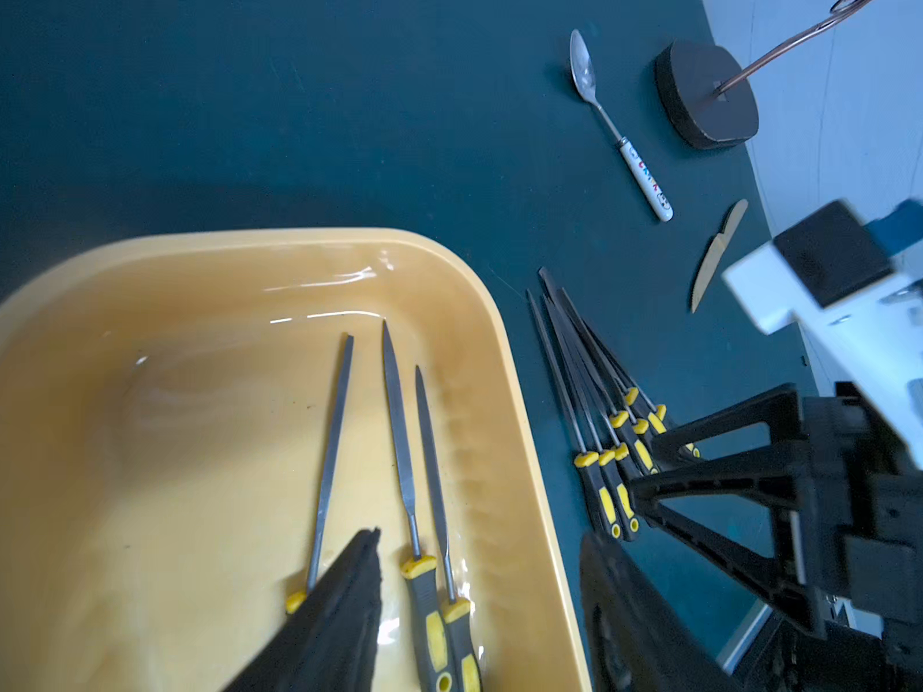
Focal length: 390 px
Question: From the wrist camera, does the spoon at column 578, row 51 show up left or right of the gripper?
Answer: right

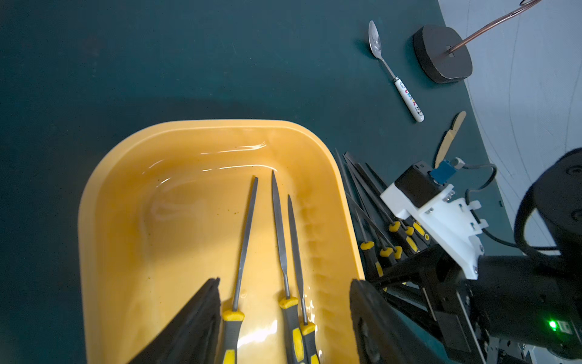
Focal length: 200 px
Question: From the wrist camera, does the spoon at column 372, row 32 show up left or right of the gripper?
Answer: right

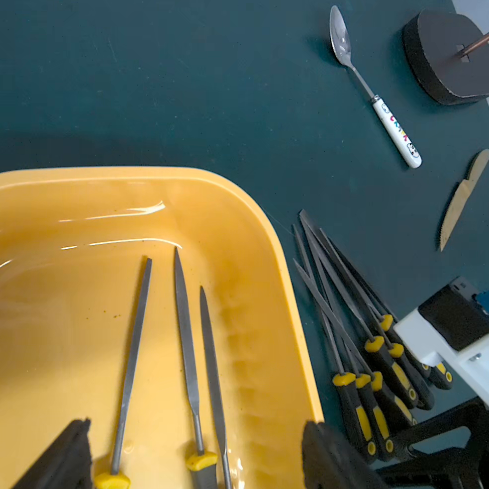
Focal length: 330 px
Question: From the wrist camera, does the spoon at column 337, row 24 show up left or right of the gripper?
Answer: right

